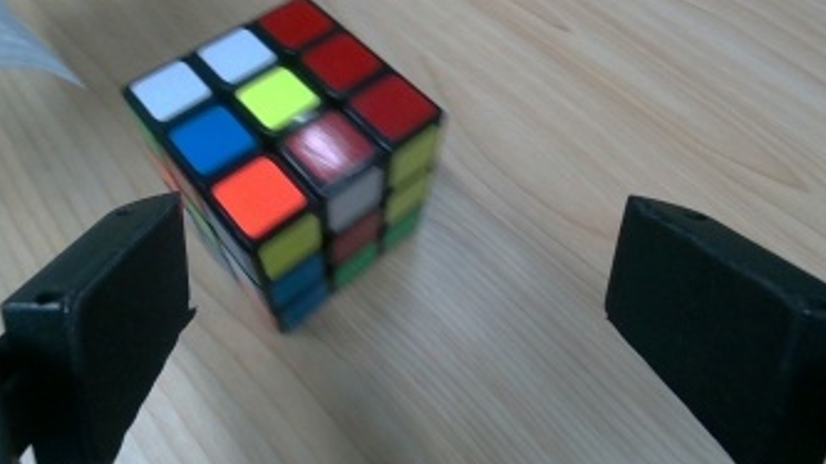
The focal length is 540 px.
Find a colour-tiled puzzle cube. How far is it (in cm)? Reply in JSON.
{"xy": [291, 130], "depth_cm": 12.1}
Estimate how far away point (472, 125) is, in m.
0.193
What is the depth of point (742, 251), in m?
0.073
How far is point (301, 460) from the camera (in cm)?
13.7
